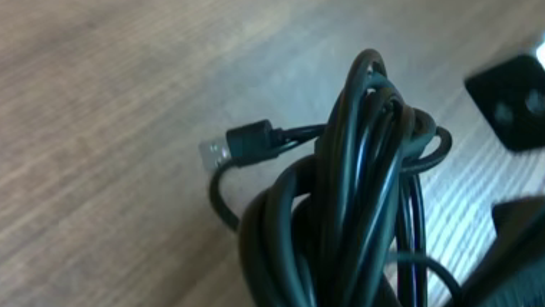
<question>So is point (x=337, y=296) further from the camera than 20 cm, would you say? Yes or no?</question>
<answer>No.</answer>
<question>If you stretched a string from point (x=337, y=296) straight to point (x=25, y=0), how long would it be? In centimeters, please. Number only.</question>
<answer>22.2</answer>
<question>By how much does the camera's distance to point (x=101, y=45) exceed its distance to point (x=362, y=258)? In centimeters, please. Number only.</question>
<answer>16.7</answer>
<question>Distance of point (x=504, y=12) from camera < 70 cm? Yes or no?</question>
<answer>Yes.</answer>
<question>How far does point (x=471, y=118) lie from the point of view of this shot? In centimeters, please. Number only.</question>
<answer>35.9</answer>
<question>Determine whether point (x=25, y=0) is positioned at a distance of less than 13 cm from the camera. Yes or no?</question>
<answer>No.</answer>
